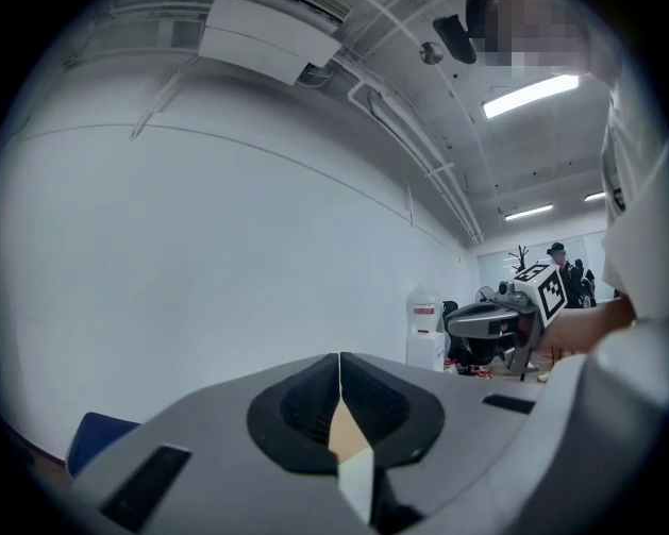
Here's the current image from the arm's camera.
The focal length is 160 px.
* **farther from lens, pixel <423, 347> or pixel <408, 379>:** pixel <423, 347>
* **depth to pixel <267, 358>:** 0.72 meters
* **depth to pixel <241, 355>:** 0.65 meters
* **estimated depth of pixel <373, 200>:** 1.48 meters
